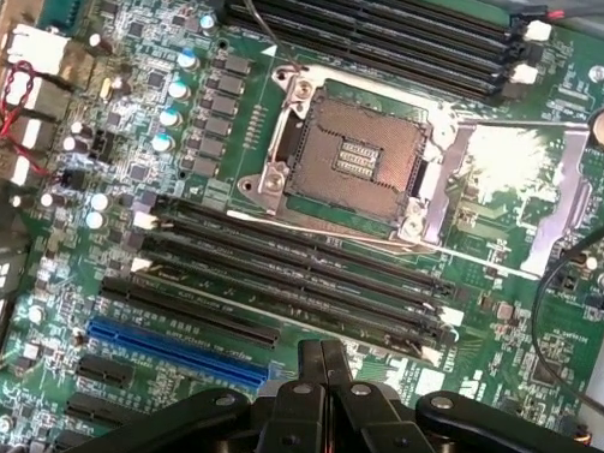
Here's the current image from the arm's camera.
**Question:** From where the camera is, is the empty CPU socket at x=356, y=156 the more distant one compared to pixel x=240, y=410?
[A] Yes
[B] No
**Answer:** A

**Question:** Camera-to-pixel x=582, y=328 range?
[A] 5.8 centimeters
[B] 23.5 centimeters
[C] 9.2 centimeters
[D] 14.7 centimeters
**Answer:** B

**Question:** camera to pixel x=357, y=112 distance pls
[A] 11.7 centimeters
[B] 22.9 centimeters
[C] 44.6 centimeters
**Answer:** B

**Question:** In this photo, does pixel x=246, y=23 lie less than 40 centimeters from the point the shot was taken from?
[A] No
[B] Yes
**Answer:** B

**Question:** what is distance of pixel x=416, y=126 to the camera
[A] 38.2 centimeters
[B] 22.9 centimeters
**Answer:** B

